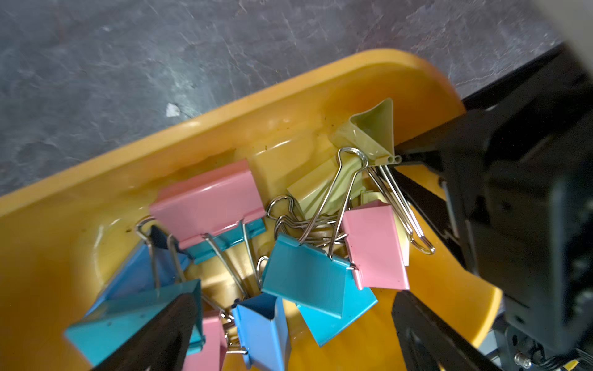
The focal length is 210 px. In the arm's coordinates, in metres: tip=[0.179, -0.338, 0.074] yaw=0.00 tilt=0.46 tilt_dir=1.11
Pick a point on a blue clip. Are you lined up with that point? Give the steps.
Blue clip: pixel (260, 317)
Spot straight below the gripper: (285, 275)
Offset right in the image ≈ -0.014 m
Offset up in the image ≈ -0.027 m
Image right, in the arm's axes = (cos(yaw), sin(yaw)) = (cos(0.00), sin(0.00)) = (1.000, 0.000)
Image up, in the arm's axes = (-sin(yaw), cos(yaw)) = (0.000, 1.000)
Move = offset right × image right + offset up × image up = -0.014 × (1.000, 0.000) + (-0.027) × (0.000, 1.000) = (-0.014, -0.027) m
Target = tip + move = (0.179, -0.338) + (-0.014, -0.027) = (0.165, -0.365) m
Length of the move = √((-0.014)² + (-0.027)²) = 0.030 m
Lined up (within 0.02 m)? 0.030 ≥ 0.02, so no
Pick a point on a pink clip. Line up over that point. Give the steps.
Pink clip: pixel (202, 205)
Spot straight below the gripper: (285, 275)
Offset right in the image ≈ -0.042 m
Offset up in the image ≈ 0.040 m
Image right, in the arm's axes = (cos(yaw), sin(yaw)) = (cos(0.00), sin(0.00)) = (1.000, 0.000)
Image up, in the arm's axes = (-sin(yaw), cos(yaw)) = (0.000, 1.000)
Move = offset right × image right + offset up × image up = -0.042 × (1.000, 0.000) + 0.040 × (0.000, 1.000) = (-0.042, 0.040) m
Target = tip + move = (0.179, -0.338) + (-0.042, 0.040) = (0.137, -0.298) m
Length of the move = √((-0.042)² + 0.040²) = 0.058 m
Lined up already (within 0.02 m)? 0.058 ≥ 0.02, so no
